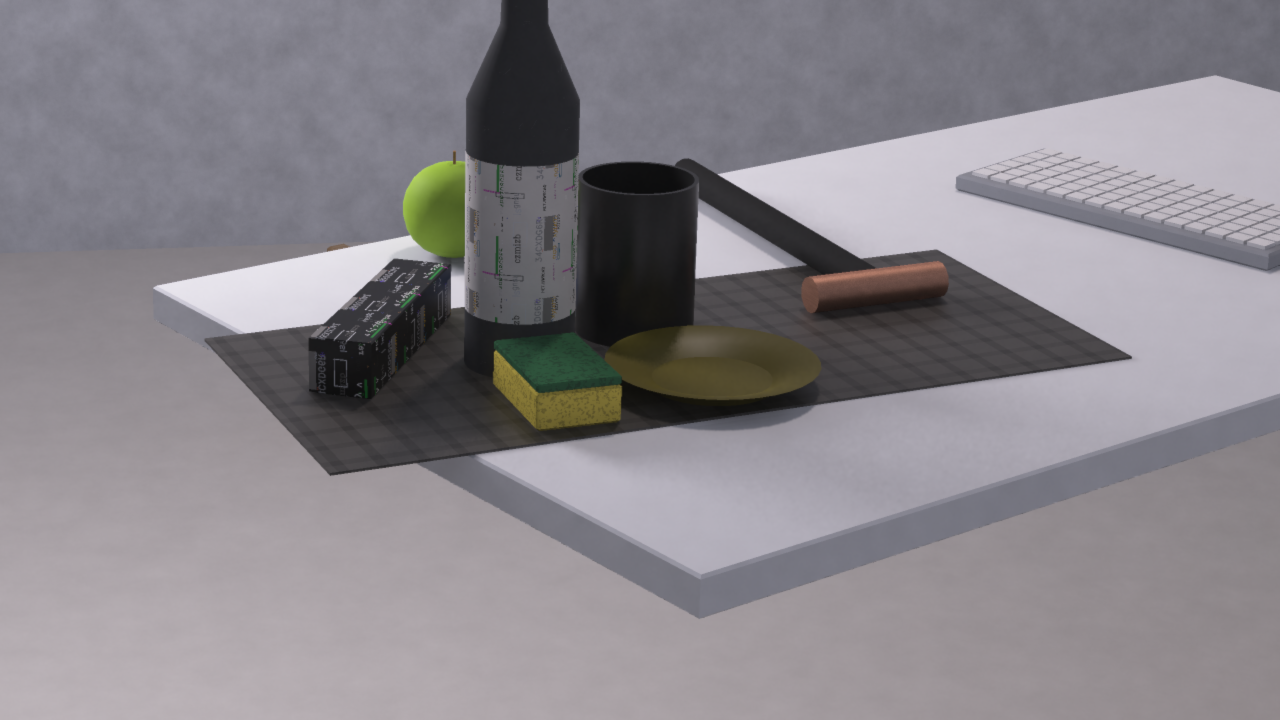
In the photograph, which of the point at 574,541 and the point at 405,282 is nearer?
the point at 574,541

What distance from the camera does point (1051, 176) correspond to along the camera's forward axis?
2.297m

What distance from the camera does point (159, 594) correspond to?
3421 millimetres

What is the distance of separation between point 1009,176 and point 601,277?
0.533 meters

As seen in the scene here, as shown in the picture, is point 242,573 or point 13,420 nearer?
point 242,573

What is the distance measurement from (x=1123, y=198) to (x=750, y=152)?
2683 millimetres

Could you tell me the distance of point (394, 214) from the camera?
189.67 inches

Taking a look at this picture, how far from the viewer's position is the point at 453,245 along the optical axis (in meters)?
2.063

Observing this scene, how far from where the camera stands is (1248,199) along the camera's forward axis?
7.377ft

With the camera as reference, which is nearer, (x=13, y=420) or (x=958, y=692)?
(x=958, y=692)

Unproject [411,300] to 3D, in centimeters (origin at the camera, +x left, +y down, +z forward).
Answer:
(15.7, -4.1, 186.6)

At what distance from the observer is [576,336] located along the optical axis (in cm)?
182.7

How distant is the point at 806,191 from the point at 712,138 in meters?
2.607

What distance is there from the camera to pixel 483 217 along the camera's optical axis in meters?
1.807

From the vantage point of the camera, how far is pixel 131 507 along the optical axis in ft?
12.066

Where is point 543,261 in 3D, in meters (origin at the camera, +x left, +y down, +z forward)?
(0.064, -0.066, 1.813)

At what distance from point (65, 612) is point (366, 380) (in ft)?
5.536
